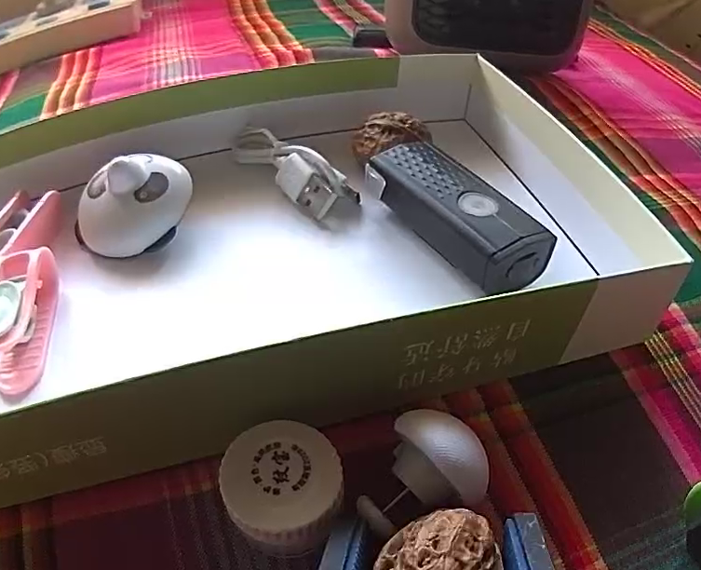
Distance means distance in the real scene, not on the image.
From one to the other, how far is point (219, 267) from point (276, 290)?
2.3cm

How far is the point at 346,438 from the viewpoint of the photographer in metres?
0.141

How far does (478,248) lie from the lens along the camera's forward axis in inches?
6.40

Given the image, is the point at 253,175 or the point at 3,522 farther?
the point at 253,175

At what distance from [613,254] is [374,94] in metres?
0.122

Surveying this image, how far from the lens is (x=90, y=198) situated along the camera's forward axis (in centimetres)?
18.8

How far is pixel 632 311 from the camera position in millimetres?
147

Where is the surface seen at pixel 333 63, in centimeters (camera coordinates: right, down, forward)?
(-0.9, -9.2, 22.5)

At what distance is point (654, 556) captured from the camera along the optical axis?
0.115m

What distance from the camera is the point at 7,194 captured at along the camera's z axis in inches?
8.32

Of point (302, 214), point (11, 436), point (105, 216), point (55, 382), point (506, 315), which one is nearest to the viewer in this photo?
point (11, 436)

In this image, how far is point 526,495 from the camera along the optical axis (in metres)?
0.129

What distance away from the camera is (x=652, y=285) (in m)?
0.141

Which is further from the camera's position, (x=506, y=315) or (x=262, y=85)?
(x=262, y=85)

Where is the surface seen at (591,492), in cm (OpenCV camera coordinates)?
(6.1, 5.2, 12.9)

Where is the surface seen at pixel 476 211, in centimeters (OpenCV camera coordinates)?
(3.8, -2.3, 17.1)

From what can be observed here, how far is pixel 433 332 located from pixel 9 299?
11.8cm

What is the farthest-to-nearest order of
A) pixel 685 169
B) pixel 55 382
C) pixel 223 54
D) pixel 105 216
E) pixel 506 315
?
pixel 223 54
pixel 685 169
pixel 105 216
pixel 55 382
pixel 506 315

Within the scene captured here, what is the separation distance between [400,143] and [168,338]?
0.347 feet

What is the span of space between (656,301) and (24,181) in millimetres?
238

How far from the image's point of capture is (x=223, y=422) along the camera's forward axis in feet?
0.412

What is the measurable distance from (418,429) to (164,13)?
0.427 m

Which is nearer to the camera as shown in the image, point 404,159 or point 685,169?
point 404,159
